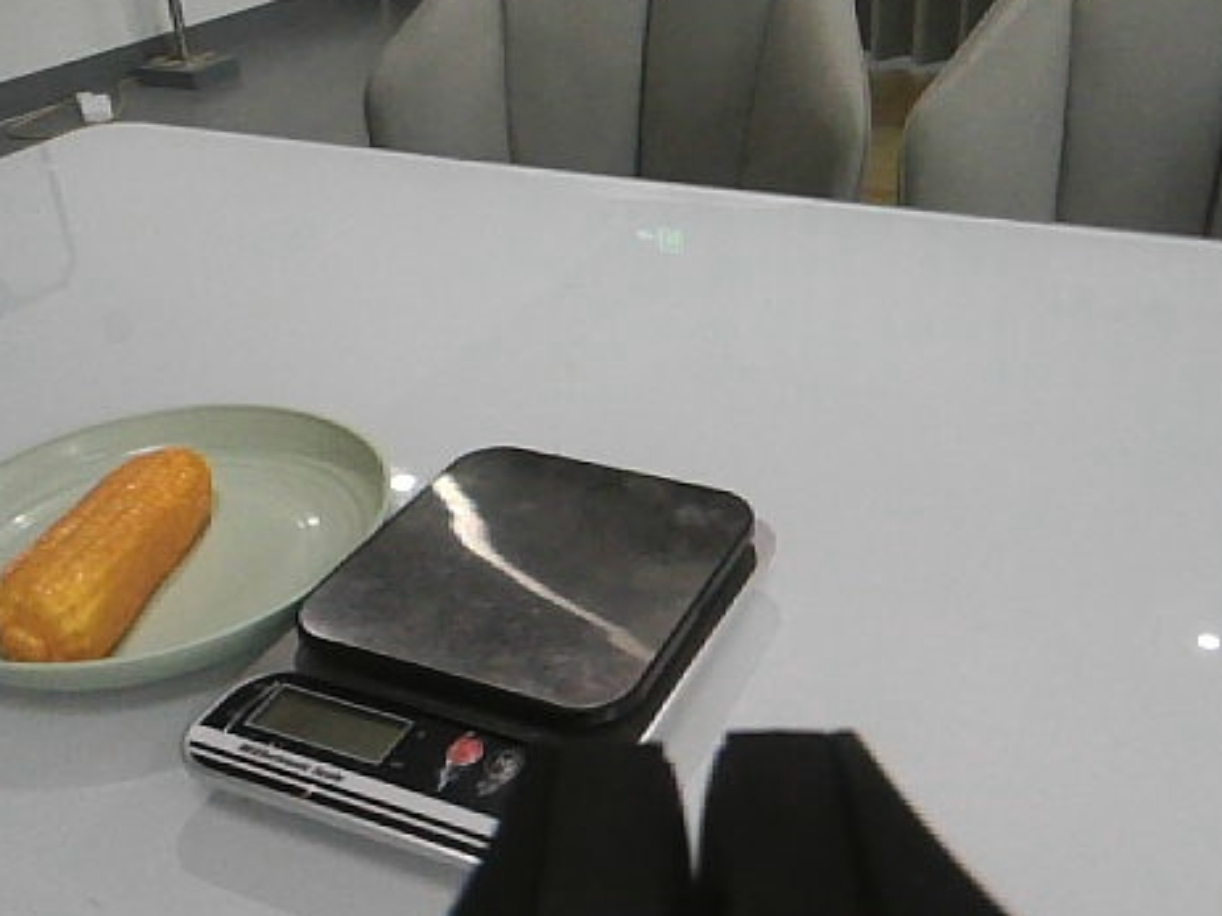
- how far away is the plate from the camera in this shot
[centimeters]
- Around 59.9 centimetres.
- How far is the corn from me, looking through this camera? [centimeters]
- The camera is 47.5 centimetres from the corn.
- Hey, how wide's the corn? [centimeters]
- 4.8 centimetres wide.
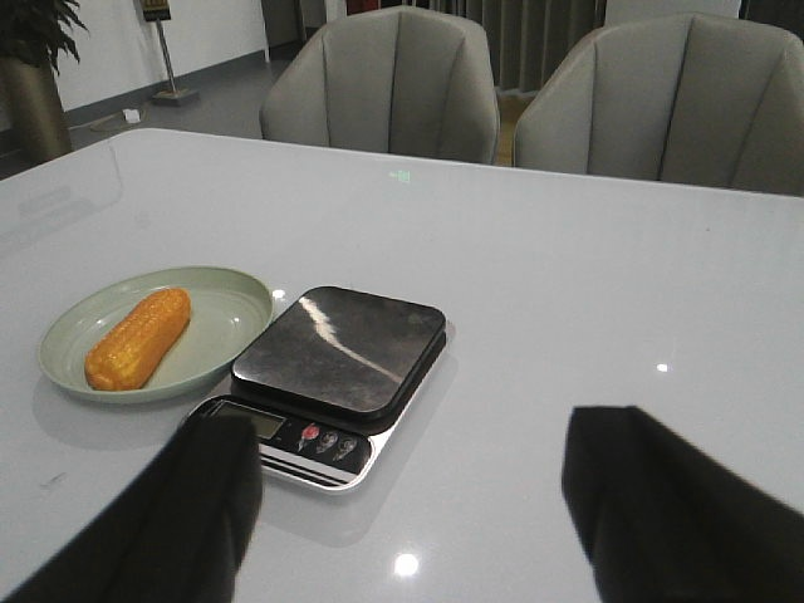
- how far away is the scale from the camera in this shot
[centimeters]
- Around 45.1 centimetres.
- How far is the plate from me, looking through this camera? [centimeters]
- The camera is 60.3 centimetres from the plate.
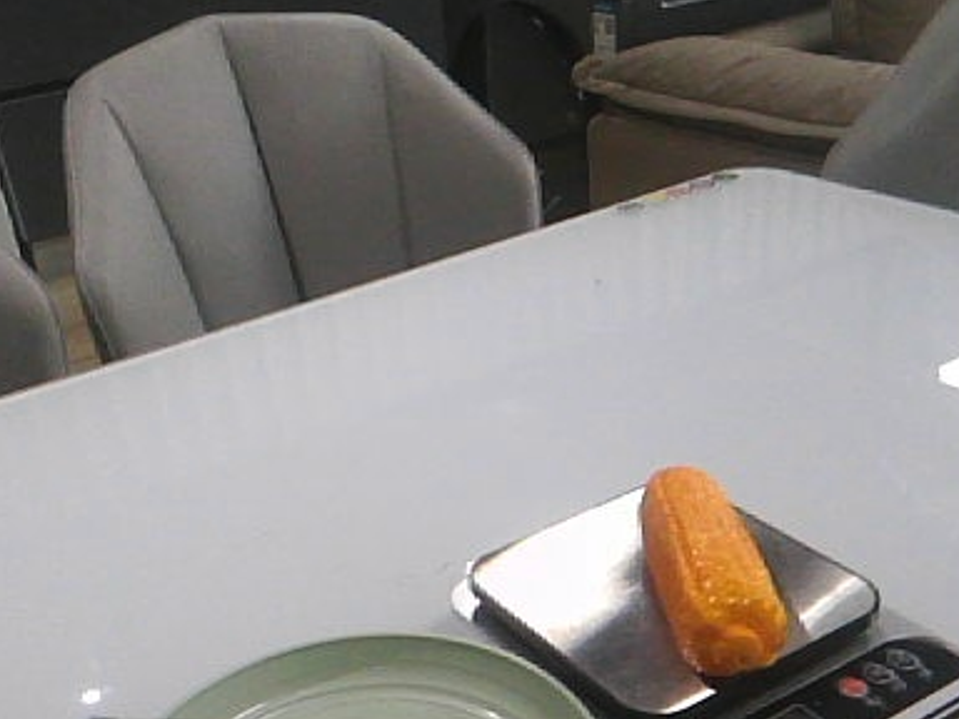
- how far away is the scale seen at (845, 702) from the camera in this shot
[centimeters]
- Around 49.0 centimetres.
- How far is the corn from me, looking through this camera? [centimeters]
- The camera is 47.9 centimetres from the corn.
